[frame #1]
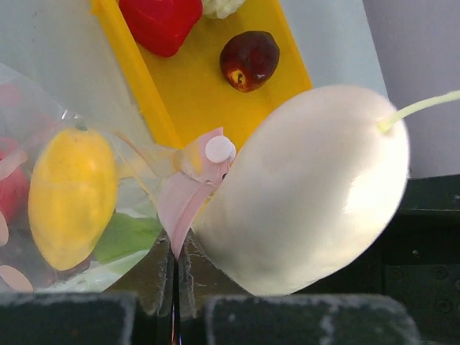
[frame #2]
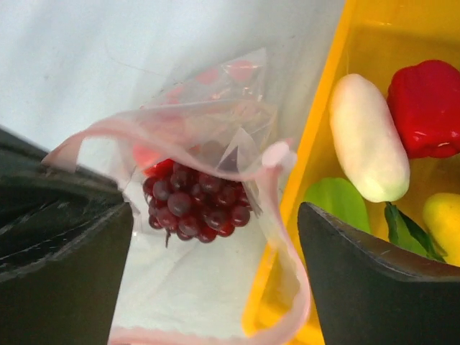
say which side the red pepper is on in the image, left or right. right
